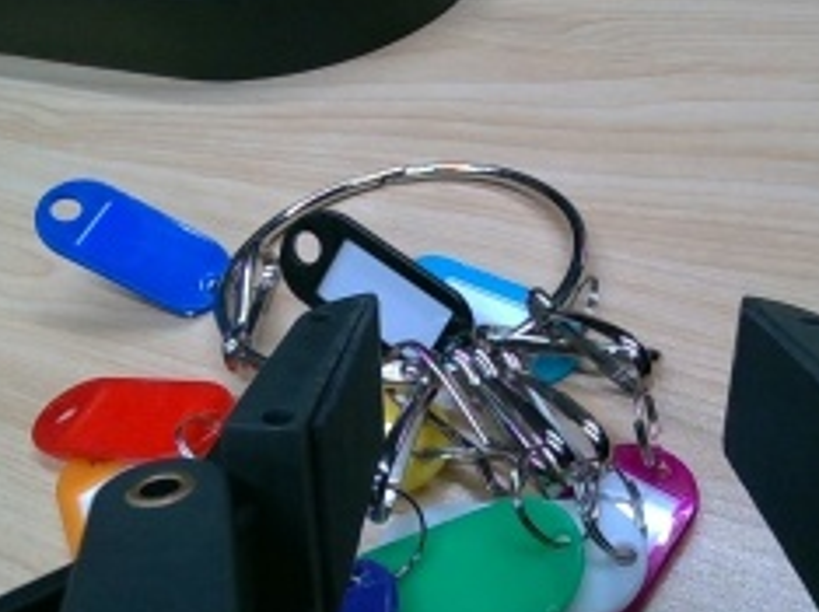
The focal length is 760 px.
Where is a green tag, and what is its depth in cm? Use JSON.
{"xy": [488, 585], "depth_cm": 11.8}
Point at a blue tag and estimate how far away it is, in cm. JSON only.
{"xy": [96, 225], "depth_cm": 17.6}
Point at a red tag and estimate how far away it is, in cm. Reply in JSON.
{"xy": [117, 417], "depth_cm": 15.6}
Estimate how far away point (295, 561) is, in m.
0.074
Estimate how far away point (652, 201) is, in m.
0.195
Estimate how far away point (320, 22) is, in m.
0.250
